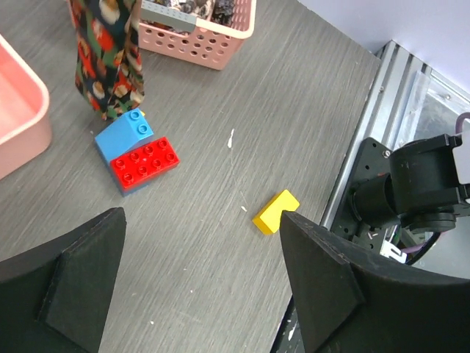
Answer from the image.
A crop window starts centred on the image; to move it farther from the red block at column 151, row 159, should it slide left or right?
Right.
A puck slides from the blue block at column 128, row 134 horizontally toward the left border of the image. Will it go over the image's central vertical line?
No.
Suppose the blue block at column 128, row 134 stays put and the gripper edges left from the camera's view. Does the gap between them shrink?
Yes.
